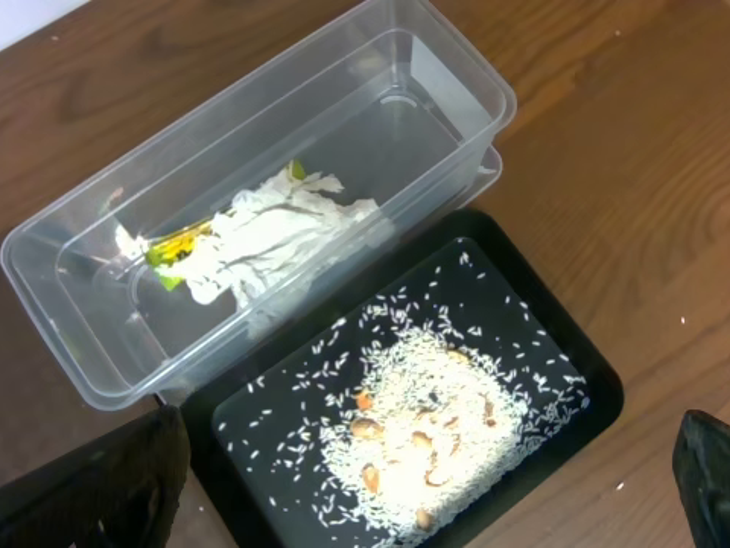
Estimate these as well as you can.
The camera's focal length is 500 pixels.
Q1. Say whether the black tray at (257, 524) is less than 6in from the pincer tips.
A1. no

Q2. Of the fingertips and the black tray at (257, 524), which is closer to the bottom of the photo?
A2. the black tray at (257, 524)

